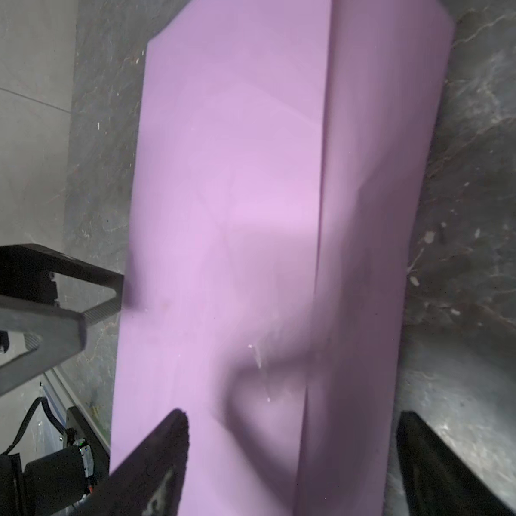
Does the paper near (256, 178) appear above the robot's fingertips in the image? yes
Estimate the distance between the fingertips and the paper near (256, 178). approx. 75 millimeters
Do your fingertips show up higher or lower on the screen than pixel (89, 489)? higher
